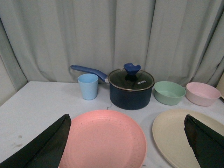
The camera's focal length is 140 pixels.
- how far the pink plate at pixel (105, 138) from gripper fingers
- approx. 320 millimetres
